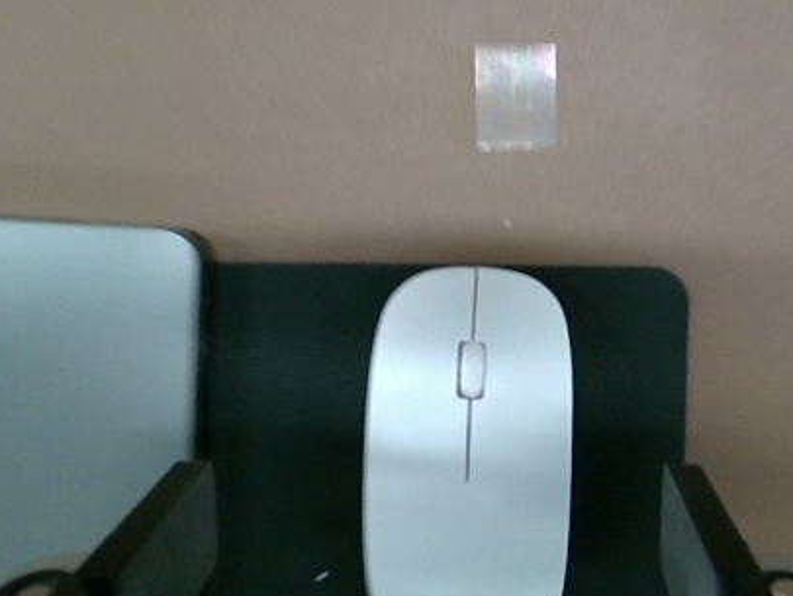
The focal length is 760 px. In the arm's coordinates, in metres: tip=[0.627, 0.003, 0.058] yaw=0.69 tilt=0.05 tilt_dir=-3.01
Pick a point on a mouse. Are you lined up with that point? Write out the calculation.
Mouse: at (470, 363)
Where the gripper would land: (456, 416)
Gap right in the picture ≈ 0.004 m
Gap up in the picture ≈ 0.013 m
Picture right, in the arm's axes = (cos(yaw), sin(yaw)) = (cos(0.69), sin(0.69)) = (0.771, 0.637)
Picture up, in the arm's axes = (-sin(yaw), cos(yaw)) = (-0.637, 0.771)
Move = gap right · picture right + gap up · picture up = 0.004 · (0.771, 0.637) + 0.013 · (-0.637, 0.771) = (-0.005, 0.013) m
New position = tip + move = (0.627, 0.003) + (-0.005, 0.013) = (0.622, 0.016) m
Length of the move = √((-0.005)² + 0.013²) = 0.014 m
Lined up (within 0.02 m)? 0.014 < 0.02, so yes
